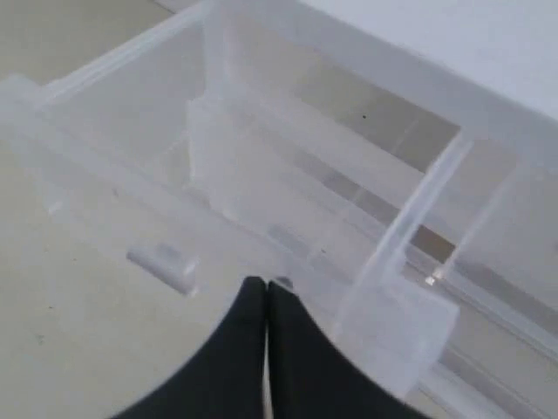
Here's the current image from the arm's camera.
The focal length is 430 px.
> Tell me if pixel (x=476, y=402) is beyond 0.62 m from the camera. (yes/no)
No.
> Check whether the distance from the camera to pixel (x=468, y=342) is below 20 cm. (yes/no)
No.
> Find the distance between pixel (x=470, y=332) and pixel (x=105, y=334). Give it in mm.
274 mm.
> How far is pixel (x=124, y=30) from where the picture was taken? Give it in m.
0.63 m.
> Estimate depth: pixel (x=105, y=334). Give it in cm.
32 cm.
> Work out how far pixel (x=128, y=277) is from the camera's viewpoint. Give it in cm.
35 cm.
